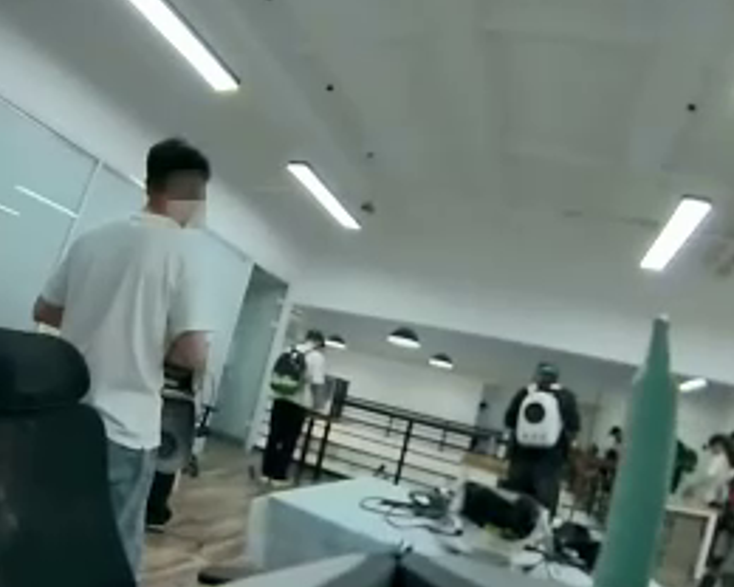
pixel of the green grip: (653, 464)
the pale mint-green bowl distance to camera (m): no pale mint-green bowl visible
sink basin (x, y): not in the image
